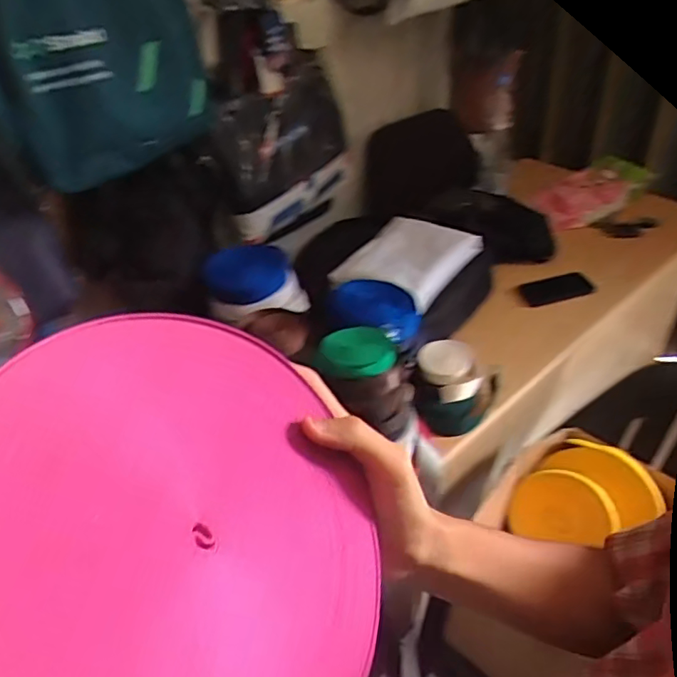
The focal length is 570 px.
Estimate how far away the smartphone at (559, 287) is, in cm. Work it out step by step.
Edges: (519, 298), (591, 281)
True size across the line of sight ≈ 16.6 cm
Apparent size = √((591 - 519)² + (298 - 281)²) = 74 px
Distance from the camera = focal length × true size / apparent size = 570 × 16.6 / 74 = 127.9 cm
